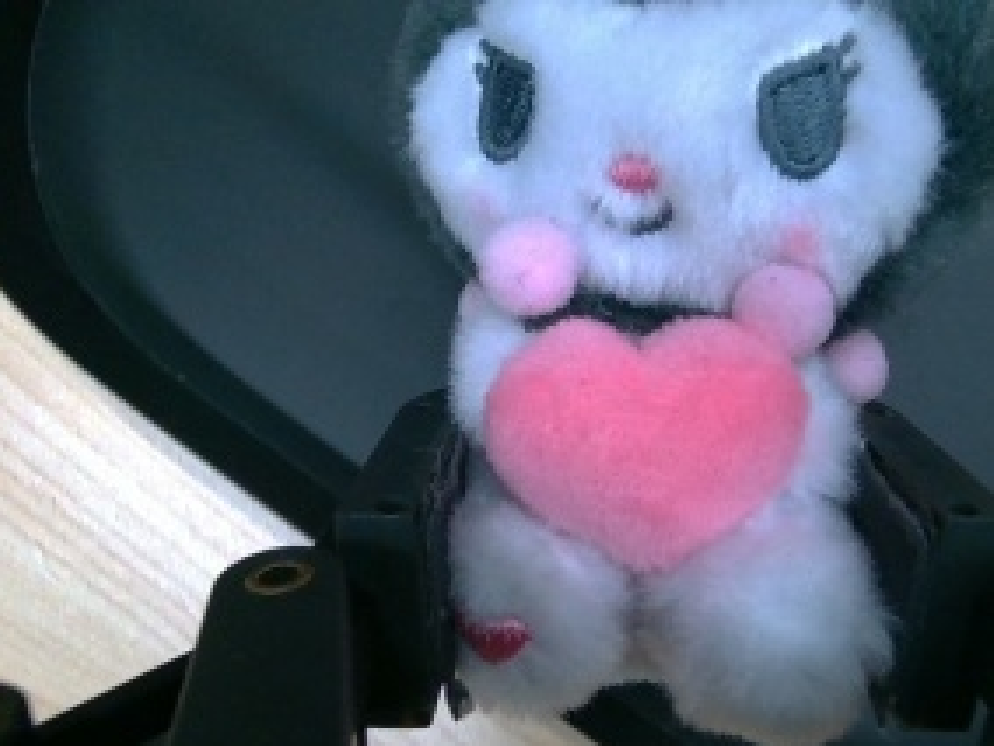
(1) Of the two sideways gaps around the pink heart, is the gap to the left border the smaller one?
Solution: no
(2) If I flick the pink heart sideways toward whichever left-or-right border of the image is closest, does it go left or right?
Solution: right
